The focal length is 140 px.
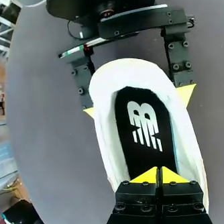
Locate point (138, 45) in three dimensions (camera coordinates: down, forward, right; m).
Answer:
(-0.095, 0.187, 0.033)

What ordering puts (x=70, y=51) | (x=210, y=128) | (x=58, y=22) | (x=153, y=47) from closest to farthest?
(x=70, y=51), (x=210, y=128), (x=153, y=47), (x=58, y=22)

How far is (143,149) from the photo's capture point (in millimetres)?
145

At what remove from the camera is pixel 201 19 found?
15.3cm

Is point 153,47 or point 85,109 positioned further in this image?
point 153,47

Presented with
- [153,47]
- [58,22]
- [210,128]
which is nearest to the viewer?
[210,128]

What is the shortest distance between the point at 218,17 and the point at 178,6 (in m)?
0.070

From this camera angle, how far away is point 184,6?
161mm

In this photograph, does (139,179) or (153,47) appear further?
(153,47)

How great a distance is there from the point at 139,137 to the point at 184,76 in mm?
78

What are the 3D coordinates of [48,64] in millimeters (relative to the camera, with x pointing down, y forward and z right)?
(-89, 245, -130)

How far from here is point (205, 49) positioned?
15.4cm

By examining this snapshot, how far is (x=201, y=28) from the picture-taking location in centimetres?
15.4

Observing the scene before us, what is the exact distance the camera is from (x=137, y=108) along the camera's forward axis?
0.145 m

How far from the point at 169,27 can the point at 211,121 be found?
0.446ft

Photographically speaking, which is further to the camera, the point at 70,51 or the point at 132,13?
the point at 70,51

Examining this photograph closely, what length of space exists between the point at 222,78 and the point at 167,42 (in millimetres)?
111

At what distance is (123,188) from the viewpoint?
81mm

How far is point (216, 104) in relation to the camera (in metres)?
0.151

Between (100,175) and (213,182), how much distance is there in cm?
17.8

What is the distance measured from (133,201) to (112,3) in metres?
0.131

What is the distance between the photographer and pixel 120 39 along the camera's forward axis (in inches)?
7.73

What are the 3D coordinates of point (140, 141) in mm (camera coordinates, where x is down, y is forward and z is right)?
(32, 146, 30)
